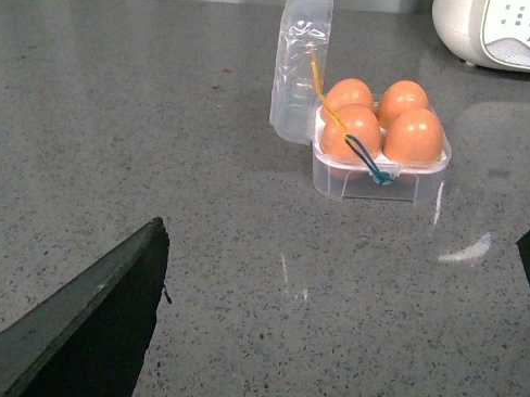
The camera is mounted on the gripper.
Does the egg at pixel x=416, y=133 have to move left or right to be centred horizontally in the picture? Left.
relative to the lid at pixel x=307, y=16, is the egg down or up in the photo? Down.
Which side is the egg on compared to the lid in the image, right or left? Right.
